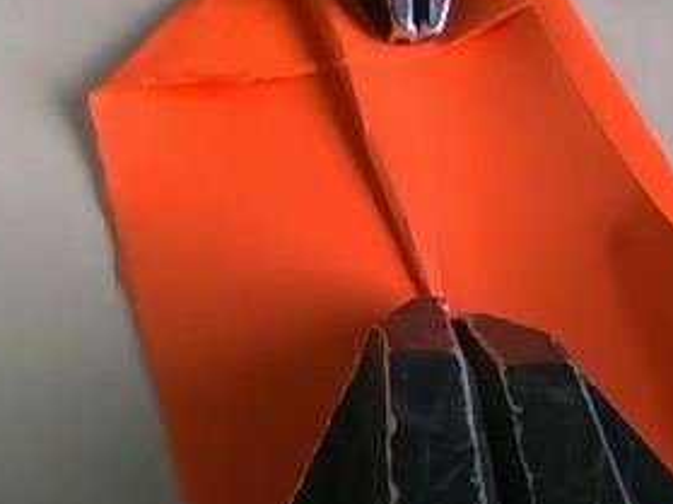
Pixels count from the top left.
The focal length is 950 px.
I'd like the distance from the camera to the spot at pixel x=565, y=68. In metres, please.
0.125 m

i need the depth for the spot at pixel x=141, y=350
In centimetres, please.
9.8 cm

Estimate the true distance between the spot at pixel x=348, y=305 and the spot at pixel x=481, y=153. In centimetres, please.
2.9 cm

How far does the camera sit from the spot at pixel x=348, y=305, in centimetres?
10.7 cm

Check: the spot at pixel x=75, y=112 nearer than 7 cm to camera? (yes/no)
no

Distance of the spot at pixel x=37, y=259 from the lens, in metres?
0.101 m

